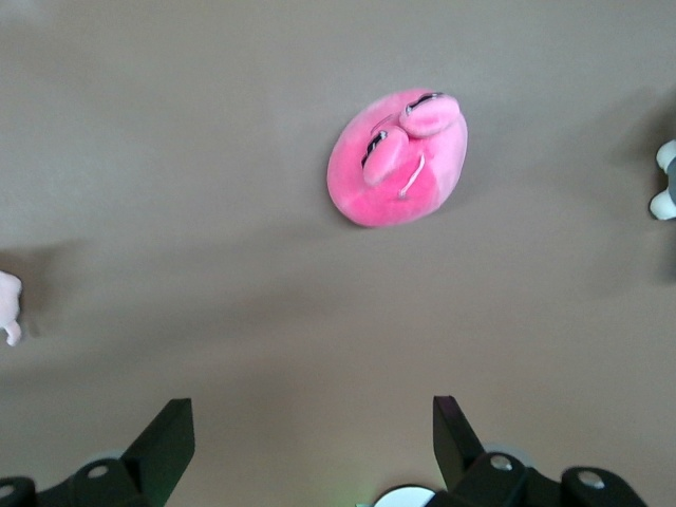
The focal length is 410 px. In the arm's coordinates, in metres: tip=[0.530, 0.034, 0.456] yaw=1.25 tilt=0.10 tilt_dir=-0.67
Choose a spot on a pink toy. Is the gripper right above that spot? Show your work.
Pink toy: pixel (397, 157)
Going straight down, the gripper lands at: (340, 232)
Error right in the picture ≈ 0.065 m
Error up in the picture ≈ 0.103 m
Picture right, in the arm's axes = (cos(yaw), sin(yaw)) = (cos(1.25), sin(1.25)) = (0.315, 0.949)
Picture up, in the arm's axes = (-sin(yaw), cos(yaw)) = (-0.949, 0.315)
Move = error right * picture right + error up * picture up = 0.065 * (0.315, 0.949) + 0.103 * (-0.949, 0.315) = (-0.077, 0.094) m
Target = tip + move = (0.530, 0.034) + (-0.077, 0.094) = (0.453, 0.128) m
Length of the move = sqrt((-0.077)^2 + 0.094^2) = 0.122 m
Lined up (within 0.02 m)? 0.122 >= 0.02, so no
